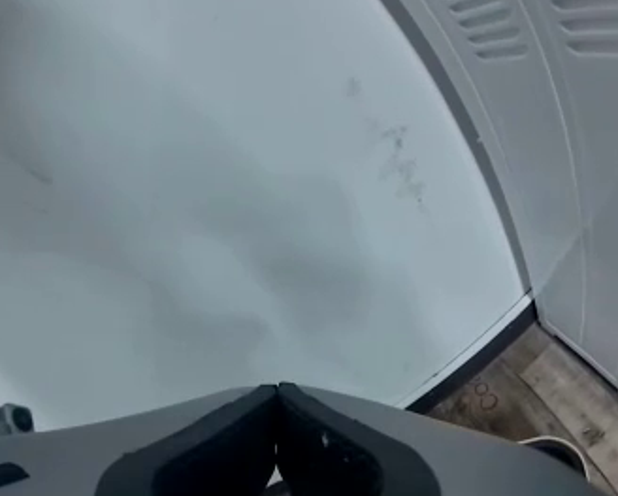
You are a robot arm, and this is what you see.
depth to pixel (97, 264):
235 millimeters
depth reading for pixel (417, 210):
312 millimeters
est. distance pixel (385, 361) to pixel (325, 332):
128 millimeters
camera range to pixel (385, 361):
409 millimeters
